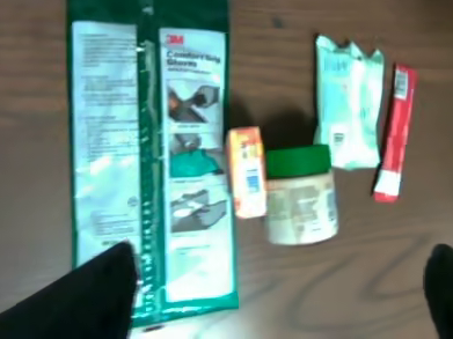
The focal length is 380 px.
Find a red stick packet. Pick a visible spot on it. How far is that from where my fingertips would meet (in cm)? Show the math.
Where the fingertips would meet: pixel (274, 264), depth ≈ 9.5 cm
Red stick packet: pixel (406, 78), depth ≈ 43.5 cm
Forward = object depth - fingertip depth = 43.5 - 9.5 = 34.0 cm
Right of the fingertips ≈ 14.8 cm
Down from the fingertips ≈ -9.5 cm
Distance = √(forward² + right² + down²) = √(34.0² + 14.8² + (-9.5)²) = 38.3 cm
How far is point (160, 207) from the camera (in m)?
0.32
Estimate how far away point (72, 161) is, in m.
0.31
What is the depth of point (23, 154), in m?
0.30
